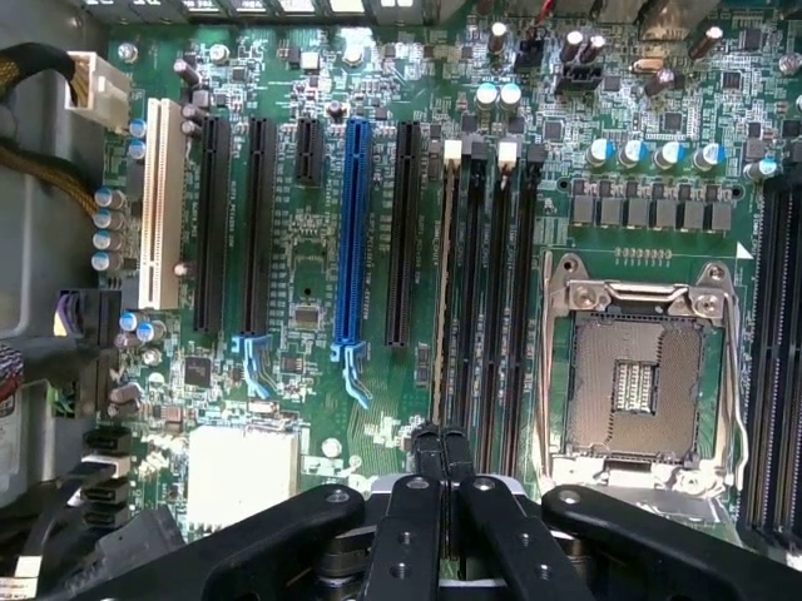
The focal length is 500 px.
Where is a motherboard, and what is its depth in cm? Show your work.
Pixel: (483, 222)
Endpoints: (98, 269), (763, 271)
Size in the image = sqrt((763 - 98)**2 + (271 - 269)**2) = 665 px
Real size ~ 27.1 cm
Depth = focal length * real size / size in the image = 500 * 27.1 / 665 = 20.4 cm
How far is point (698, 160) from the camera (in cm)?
18.9
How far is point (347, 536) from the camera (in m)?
0.097
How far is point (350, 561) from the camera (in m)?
0.098
